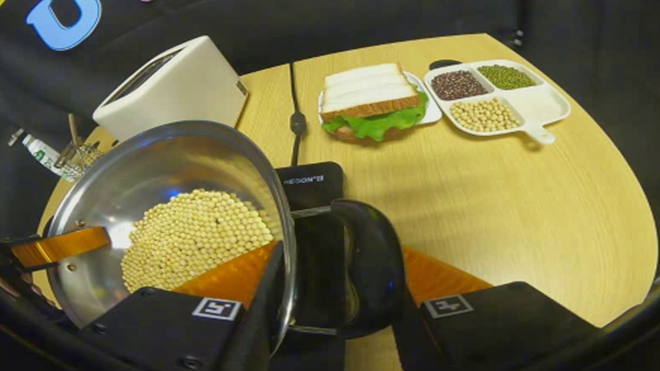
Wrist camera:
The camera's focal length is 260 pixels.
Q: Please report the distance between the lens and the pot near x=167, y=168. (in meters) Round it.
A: The pot near x=167, y=168 has a depth from the camera of 0.21 m.
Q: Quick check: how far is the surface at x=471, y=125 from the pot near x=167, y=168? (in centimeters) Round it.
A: The real-world distance between the surface at x=471, y=125 and the pot near x=167, y=168 is approximately 31 cm.
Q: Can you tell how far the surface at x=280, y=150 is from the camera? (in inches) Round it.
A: Along the camera's viewing axis, the surface at x=280, y=150 is 12 in out.
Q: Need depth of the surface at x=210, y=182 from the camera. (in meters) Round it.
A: Measured from the camera, the surface at x=210, y=182 is 0.21 m away.
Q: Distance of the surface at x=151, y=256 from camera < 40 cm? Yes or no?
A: Yes.
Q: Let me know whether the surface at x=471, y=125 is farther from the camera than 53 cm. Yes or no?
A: No.
